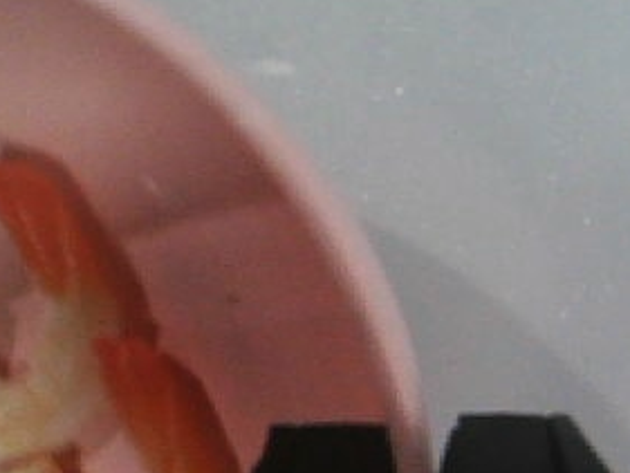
Is the camera more than 8.1 centimeters away from the spot at <575, 101>? True or false?
true
I want to know how far the spot at <595, 294> is from the camera.
It's 17.0 centimeters away.
The spot at <503, 471> is it farther from camera than the spot at <236, 240>? True or false?
false
How far is the spot at <409, 272> from me, looking through this camera?
The depth is 17.9 centimeters.
